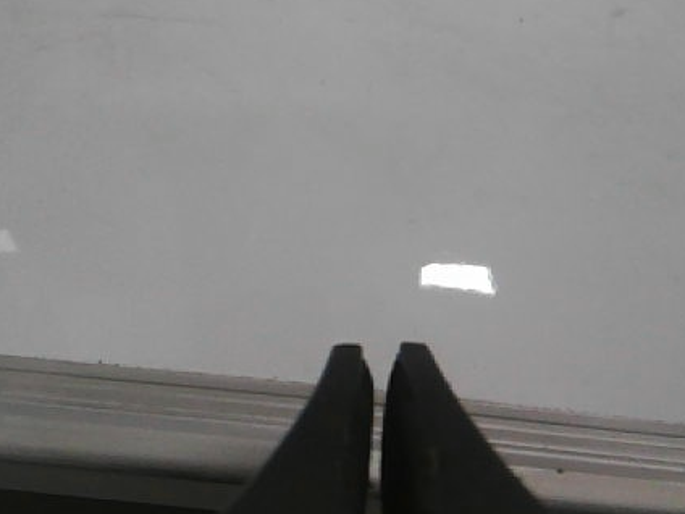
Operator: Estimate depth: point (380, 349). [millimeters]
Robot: approximately 171 millimeters
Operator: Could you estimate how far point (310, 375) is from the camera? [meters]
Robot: approximately 0.172 meters
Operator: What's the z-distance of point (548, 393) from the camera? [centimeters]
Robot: approximately 17.0 centimeters
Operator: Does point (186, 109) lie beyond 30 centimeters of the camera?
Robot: no
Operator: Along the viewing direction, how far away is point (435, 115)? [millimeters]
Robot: approximately 167 millimeters
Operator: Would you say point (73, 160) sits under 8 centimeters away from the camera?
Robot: no
